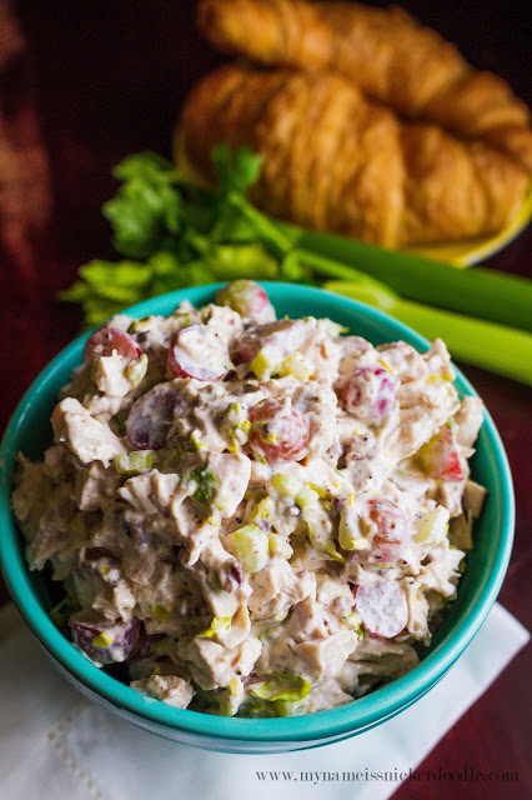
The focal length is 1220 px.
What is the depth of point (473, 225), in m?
0.570
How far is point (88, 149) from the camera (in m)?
0.631
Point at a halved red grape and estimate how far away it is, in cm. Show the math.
Pixel: (106, 638)
Edge pixels: (70, 629), (141, 645)
Size in pixels = sqrt((141 - 70)**2 + (645 - 629)**2) = 73 px
Physical size ~ 2.1 cm
Distance = focal length * physical size / size in pixels = 1220 * 2.1 / 73 = 35.1 cm
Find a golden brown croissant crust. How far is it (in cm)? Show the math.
Pixel: (351, 158)
Edge pixels: (186, 103), (513, 213)
Size in pixels = sqrt((513 - 186)**2 + (213 - 103)**2) = 345 px
Physical size ~ 16.2 cm
Distance = focal length * physical size / size in pixels = 1220 * 16.2 / 345 = 57.3 cm
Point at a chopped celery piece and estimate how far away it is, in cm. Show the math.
Pixel: (282, 688)
Edge pixels: (251, 690), (310, 685)
Size in pixels = sqrt((310 - 251)**2 + (690 - 685)**2) = 59 px
Physical size ~ 1.6 cm
Distance = focal length * physical size / size in pixels = 1220 * 1.6 / 59 = 33.1 cm
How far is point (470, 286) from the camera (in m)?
0.553
